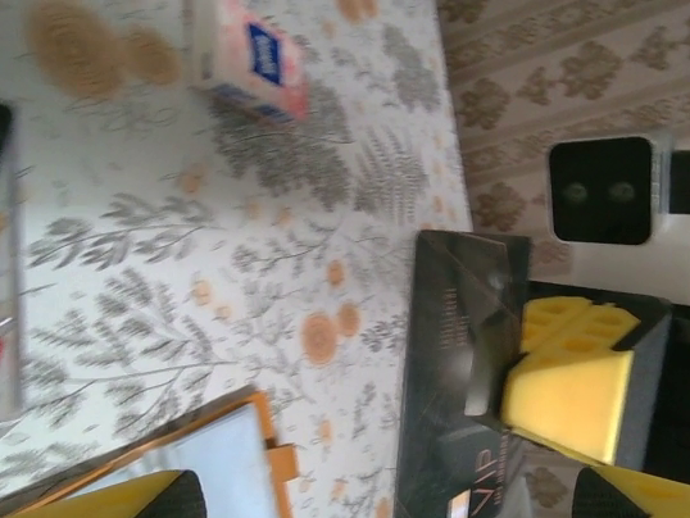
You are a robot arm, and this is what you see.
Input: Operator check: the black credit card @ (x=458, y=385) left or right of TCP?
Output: Right
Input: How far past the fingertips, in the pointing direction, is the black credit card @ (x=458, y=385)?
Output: 3.6 cm
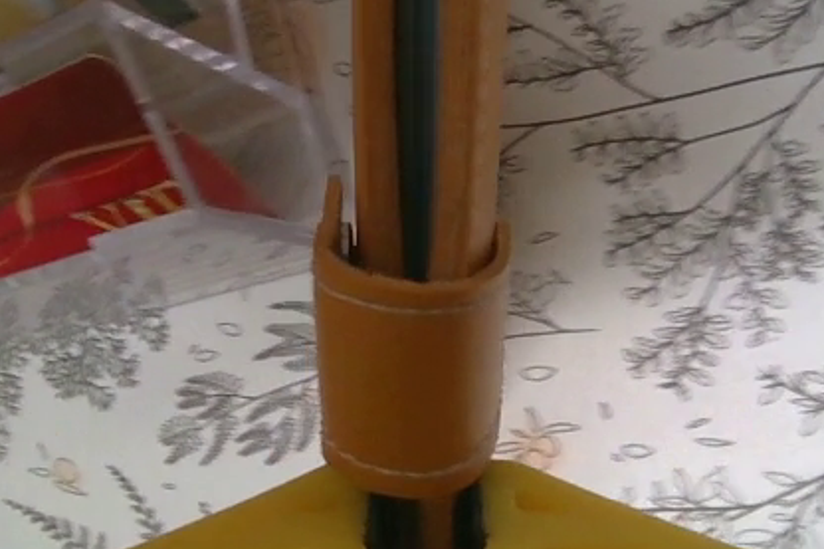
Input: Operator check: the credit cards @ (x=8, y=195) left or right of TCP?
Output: Left
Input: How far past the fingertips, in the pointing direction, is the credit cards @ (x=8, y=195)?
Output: 6.2 cm
